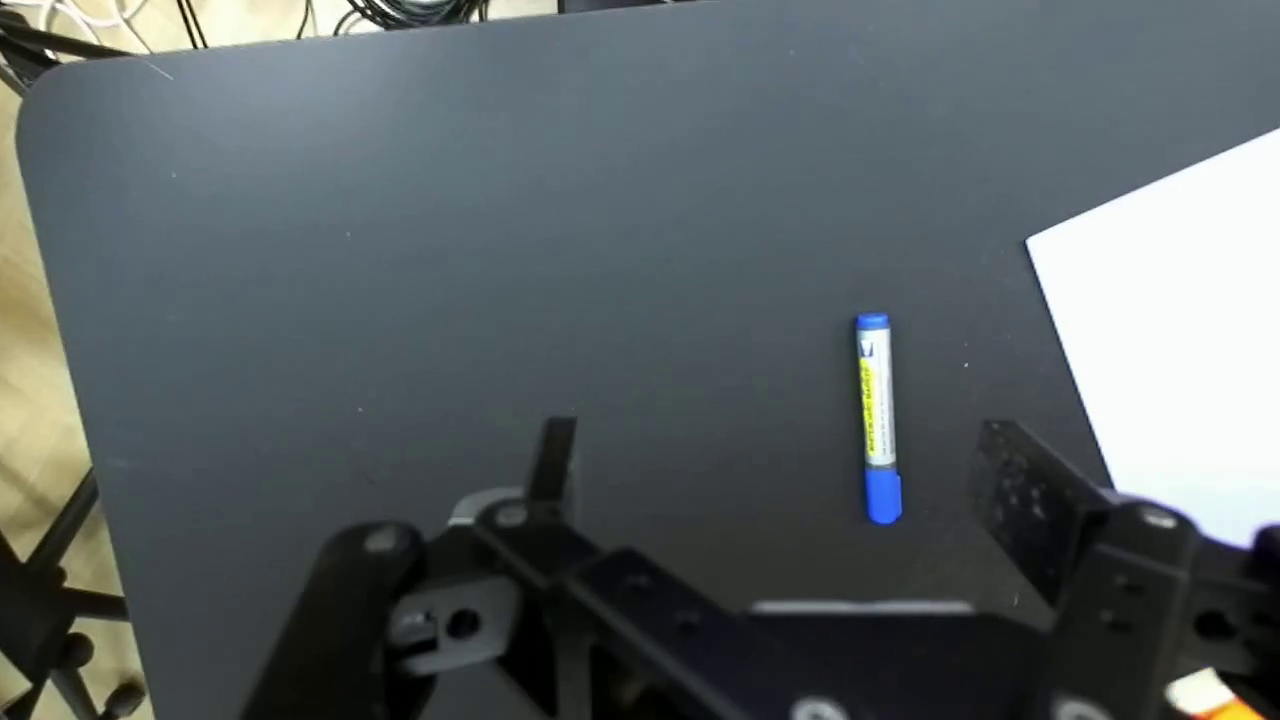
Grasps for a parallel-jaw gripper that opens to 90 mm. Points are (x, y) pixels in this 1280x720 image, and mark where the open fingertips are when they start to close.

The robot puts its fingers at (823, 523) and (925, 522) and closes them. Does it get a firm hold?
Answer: No

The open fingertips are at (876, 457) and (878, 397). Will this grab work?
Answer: No

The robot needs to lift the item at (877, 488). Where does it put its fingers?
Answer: [[823, 419], [927, 388]]

